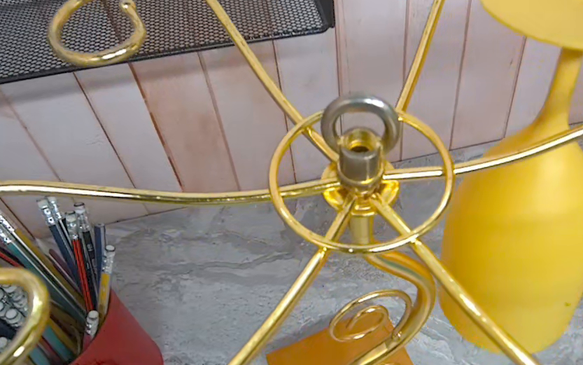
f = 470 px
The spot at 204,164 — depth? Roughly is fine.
From the lens, the spot at 204,164 is about 58 cm away.
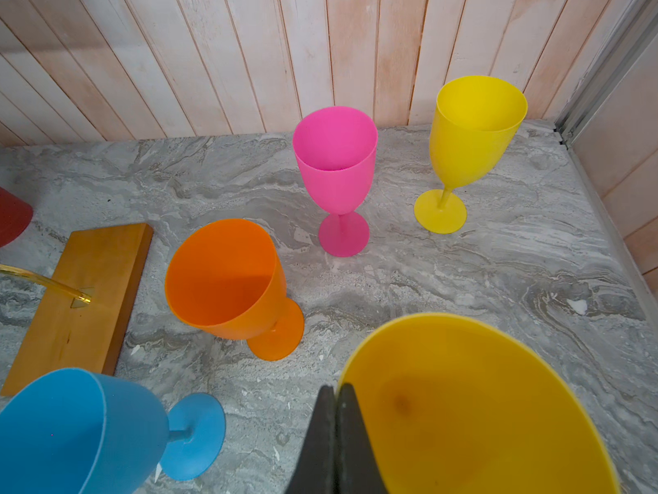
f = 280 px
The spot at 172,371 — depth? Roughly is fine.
From the lens, the spot at 172,371 is about 34 cm away.
